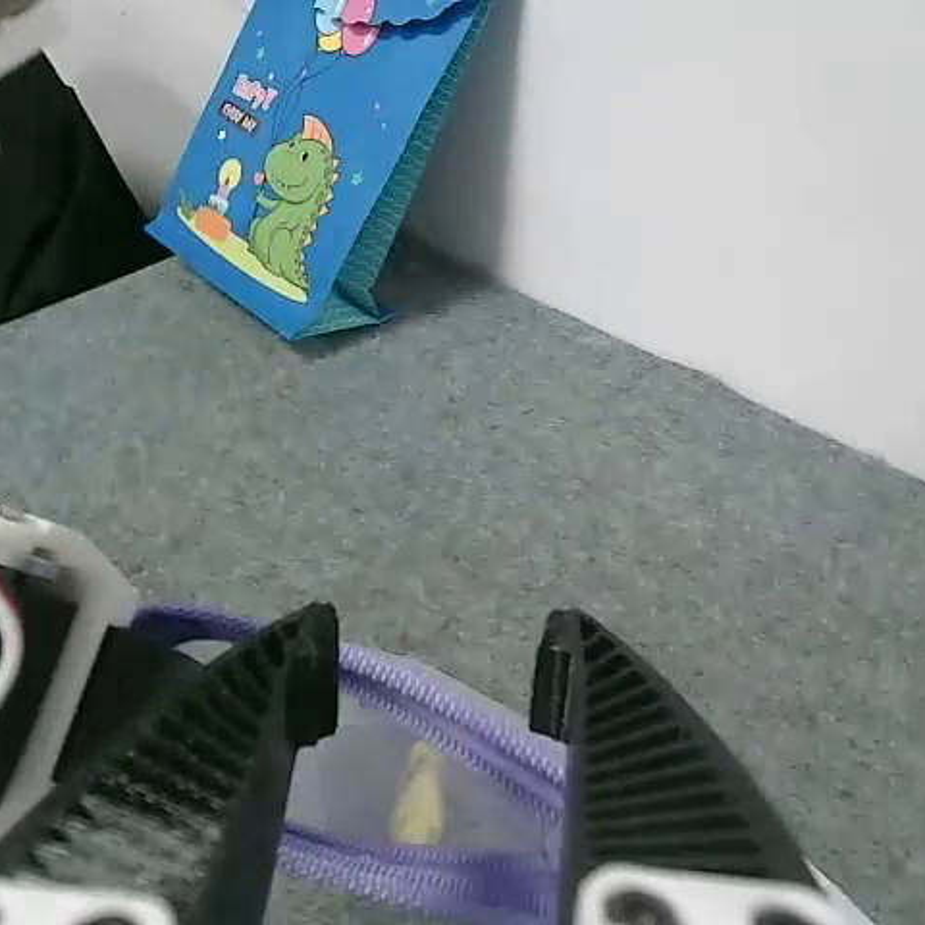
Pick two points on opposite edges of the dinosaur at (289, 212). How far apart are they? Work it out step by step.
Physical size ≈ 10.5 cm
Opposite edges: (272, 272), (316, 118)
Size in the image = √((316 - 272)² + (272 - 118)²) = 160 px
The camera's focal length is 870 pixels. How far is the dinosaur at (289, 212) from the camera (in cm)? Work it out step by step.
Depth = focal length · physical size / size in the image = 870 · 10.5 / 160 = 57.1 cm
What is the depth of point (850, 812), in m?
0.325
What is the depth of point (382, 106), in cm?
53.6
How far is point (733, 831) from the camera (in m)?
0.082
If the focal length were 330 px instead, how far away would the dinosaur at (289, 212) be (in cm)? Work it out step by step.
Depth = focal length · physical size / size in the image = 330 · 10.5 / 160 = 21.7 cm
